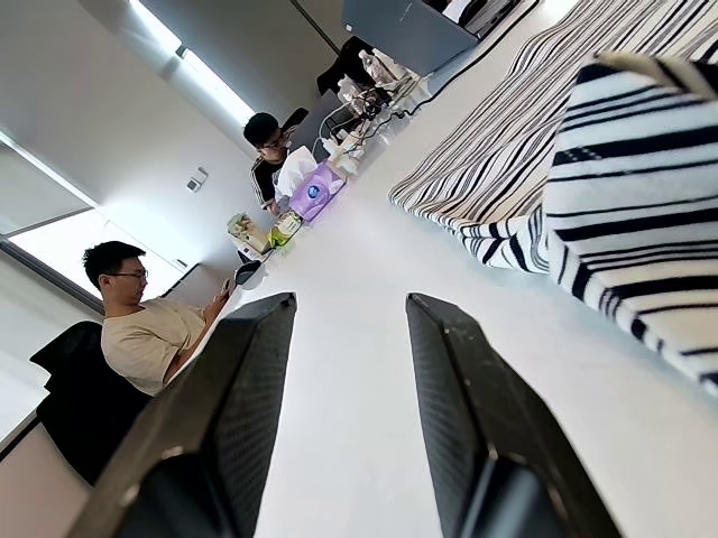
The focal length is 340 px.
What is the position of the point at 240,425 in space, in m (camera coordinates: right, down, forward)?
(-0.022, 0.025, 0.061)

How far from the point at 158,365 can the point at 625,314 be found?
145.8 centimetres

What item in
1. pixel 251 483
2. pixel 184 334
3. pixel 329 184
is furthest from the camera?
pixel 184 334

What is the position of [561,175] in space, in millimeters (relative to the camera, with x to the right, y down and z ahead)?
(48, -27, 82)

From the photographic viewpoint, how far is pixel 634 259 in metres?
0.075

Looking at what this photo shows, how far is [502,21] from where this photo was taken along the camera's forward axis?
20.96 inches

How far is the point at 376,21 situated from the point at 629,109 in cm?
83.3

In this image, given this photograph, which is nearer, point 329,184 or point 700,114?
point 700,114

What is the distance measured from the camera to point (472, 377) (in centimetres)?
6.1

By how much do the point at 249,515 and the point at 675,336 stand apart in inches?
3.49

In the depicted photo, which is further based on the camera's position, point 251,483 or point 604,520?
point 251,483

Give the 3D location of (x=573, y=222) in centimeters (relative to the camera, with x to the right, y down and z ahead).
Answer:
(5.2, -1.6, 8.3)

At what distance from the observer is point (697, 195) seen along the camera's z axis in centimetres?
6.4

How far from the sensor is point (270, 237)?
2.781ft

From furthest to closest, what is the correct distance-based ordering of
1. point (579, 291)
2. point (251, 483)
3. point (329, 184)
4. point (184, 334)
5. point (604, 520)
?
point (184, 334), point (329, 184), point (579, 291), point (251, 483), point (604, 520)

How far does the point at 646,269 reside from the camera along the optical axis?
7.3 centimetres

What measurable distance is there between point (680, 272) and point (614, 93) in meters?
0.038

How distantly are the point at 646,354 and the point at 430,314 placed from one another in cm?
5.6

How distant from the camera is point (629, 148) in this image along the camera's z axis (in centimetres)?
6.8

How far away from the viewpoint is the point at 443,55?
0.705 meters

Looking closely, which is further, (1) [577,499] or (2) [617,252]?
(2) [617,252]

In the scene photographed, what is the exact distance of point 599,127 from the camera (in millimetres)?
72
